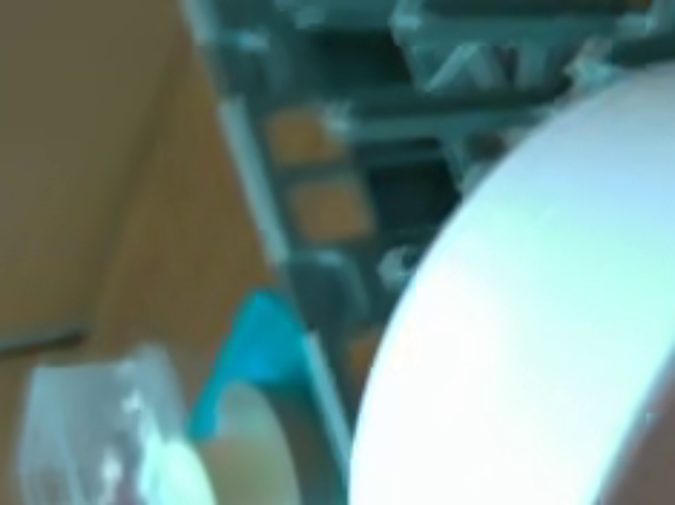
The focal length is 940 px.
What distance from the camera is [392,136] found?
30.4cm

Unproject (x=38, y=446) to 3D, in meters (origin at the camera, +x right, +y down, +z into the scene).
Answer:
(-0.307, 0.204, 1.012)

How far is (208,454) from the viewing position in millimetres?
507

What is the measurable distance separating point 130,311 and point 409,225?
648 mm

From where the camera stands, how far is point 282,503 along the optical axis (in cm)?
50.8

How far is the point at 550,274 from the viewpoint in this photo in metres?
0.085

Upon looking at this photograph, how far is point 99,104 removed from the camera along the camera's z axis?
727mm

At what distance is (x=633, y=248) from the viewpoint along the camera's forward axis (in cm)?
7.7

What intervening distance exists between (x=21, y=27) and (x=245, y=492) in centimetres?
33.2

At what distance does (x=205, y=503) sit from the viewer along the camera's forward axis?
50.2 cm

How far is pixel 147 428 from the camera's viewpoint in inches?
33.02

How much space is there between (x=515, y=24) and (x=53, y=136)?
551 mm

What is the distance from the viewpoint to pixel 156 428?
83.5cm

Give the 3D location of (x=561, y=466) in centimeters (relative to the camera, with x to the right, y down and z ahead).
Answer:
(1.8, 1.7, 7.2)

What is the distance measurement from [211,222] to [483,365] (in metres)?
0.626

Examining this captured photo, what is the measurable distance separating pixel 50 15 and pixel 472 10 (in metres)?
0.432

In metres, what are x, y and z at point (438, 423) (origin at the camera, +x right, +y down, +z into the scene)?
(0.010, 0.017, 0.090)

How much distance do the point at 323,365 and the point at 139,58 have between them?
1.422 ft
